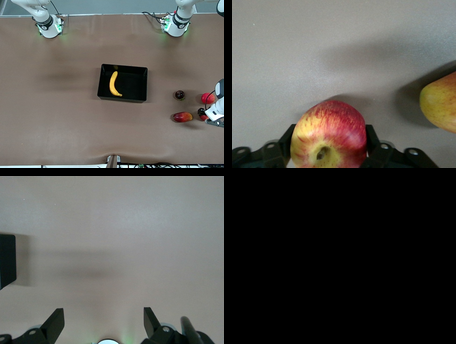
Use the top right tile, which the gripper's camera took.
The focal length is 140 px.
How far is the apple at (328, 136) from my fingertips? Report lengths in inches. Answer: 2.1 in
